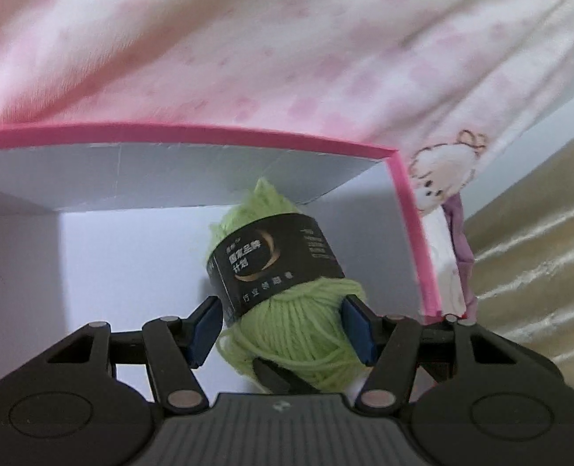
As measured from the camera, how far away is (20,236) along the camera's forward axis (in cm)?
15.5

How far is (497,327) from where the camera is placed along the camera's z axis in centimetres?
61.1

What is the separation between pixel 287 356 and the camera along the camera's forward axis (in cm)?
14.3

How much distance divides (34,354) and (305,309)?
161 millimetres

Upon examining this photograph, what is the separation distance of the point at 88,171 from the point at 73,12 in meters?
0.082

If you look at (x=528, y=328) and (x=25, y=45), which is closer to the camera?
(x=25, y=45)

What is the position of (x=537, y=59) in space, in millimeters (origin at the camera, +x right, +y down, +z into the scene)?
(239, -162, 209)

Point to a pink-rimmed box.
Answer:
[187, 130]

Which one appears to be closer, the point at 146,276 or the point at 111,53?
the point at 111,53

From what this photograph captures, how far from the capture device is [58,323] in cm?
15.6

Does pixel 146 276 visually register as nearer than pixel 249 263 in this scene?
No

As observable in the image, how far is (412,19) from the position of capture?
157 mm

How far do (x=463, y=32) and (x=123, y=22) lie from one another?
0.222m

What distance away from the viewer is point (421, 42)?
17.9 cm

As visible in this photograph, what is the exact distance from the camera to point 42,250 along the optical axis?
161 mm

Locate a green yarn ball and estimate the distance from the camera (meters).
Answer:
(298, 330), 0.144 meters

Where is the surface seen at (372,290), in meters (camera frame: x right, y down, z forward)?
(0.054, 0.036, 0.199)

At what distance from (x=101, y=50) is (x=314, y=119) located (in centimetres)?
13.1

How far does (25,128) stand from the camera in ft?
0.311
